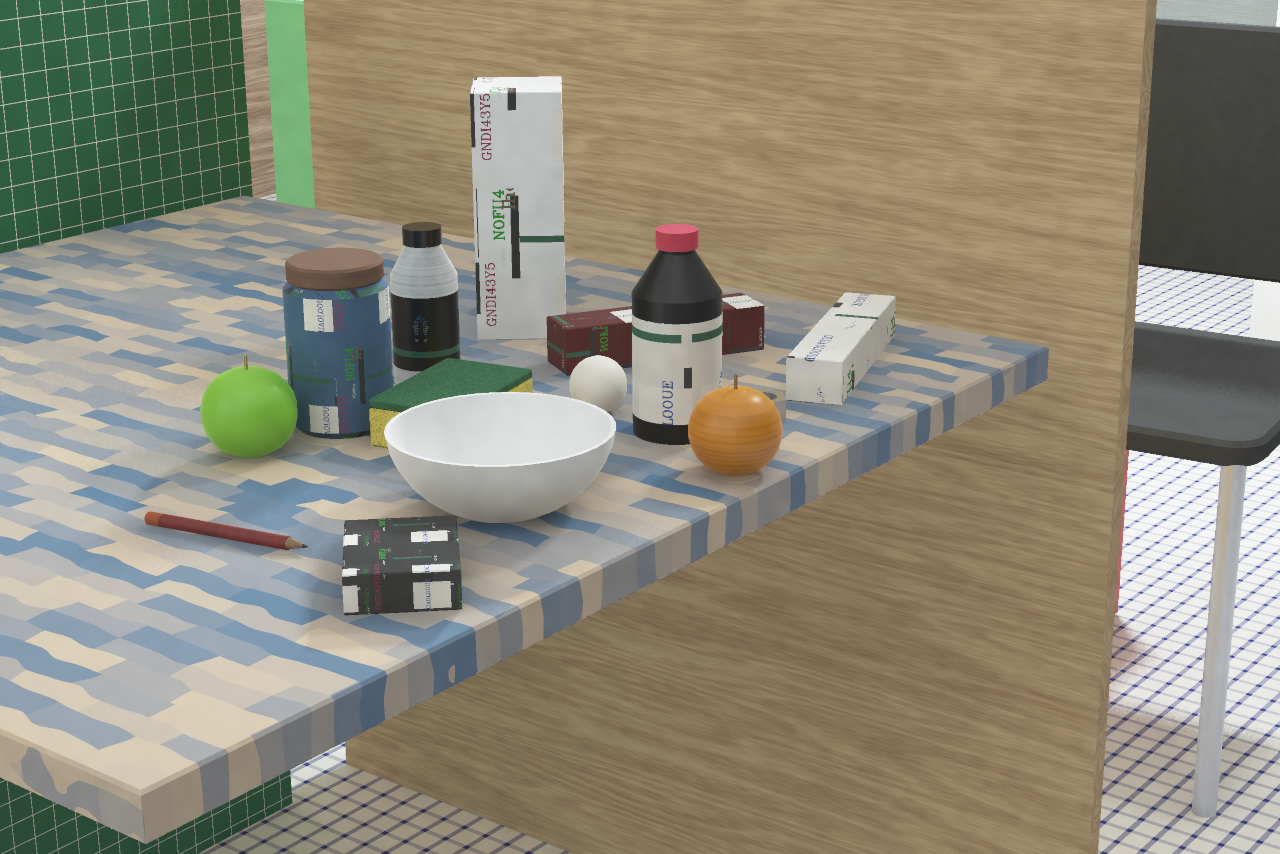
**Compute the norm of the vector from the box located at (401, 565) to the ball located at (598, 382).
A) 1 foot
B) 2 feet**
A) 1 foot

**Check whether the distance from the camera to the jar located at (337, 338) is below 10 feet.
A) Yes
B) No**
A) Yes

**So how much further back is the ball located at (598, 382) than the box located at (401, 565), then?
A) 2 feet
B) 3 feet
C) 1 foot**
C) 1 foot

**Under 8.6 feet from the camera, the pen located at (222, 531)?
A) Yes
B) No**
A) Yes

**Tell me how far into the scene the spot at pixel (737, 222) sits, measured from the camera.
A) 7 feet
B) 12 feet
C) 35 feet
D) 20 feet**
A) 7 feet

